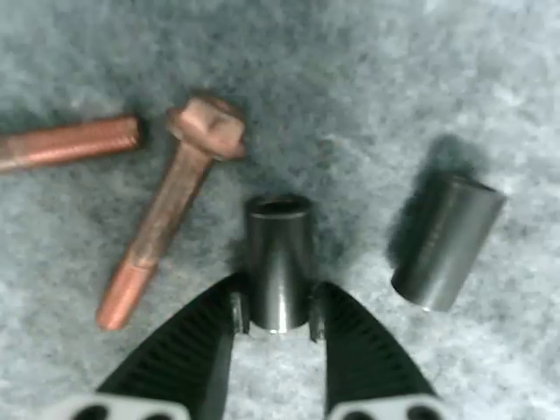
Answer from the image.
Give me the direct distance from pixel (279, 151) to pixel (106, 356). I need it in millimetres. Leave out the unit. 110
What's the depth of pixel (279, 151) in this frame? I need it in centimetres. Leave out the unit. 13.1
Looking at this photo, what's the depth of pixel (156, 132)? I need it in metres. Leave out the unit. 0.128
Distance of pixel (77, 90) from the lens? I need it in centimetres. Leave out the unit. 12.4
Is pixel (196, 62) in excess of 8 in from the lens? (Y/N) N.
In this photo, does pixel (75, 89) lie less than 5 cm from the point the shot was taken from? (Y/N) N.
